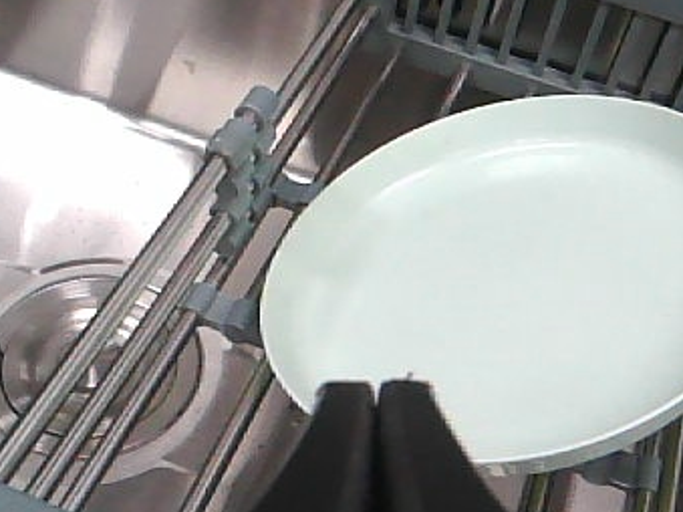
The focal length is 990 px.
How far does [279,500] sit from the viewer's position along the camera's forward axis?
3.52 inches

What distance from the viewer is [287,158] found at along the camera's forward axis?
1.347ft

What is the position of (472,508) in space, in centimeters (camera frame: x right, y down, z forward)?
(1.2, 2.2, 8.8)

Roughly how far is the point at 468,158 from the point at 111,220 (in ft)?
0.78

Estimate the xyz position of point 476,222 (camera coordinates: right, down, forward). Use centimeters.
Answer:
(5.5, -1.3, 39.8)

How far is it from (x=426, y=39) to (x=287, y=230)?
15.3cm

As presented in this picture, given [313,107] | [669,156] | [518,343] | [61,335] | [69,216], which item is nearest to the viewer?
[518,343]

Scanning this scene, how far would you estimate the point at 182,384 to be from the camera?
0.51 m

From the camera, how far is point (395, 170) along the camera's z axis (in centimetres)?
41.9

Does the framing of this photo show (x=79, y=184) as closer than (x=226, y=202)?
No

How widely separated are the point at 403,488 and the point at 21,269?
1.597ft

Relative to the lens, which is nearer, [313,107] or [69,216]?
[313,107]

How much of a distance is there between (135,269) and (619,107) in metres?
0.20

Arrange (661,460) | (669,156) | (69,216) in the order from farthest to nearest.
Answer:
1. (69,216)
2. (669,156)
3. (661,460)

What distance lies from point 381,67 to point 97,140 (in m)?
0.20

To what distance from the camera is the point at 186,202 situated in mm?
348

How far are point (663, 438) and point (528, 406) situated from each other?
47 mm

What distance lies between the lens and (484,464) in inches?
11.73

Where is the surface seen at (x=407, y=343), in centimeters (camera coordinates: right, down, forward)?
(2.4, 3.1, 36.1)

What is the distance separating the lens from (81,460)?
11.87 inches

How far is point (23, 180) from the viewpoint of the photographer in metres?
0.58

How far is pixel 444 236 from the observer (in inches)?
15.63

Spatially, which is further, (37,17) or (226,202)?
(37,17)
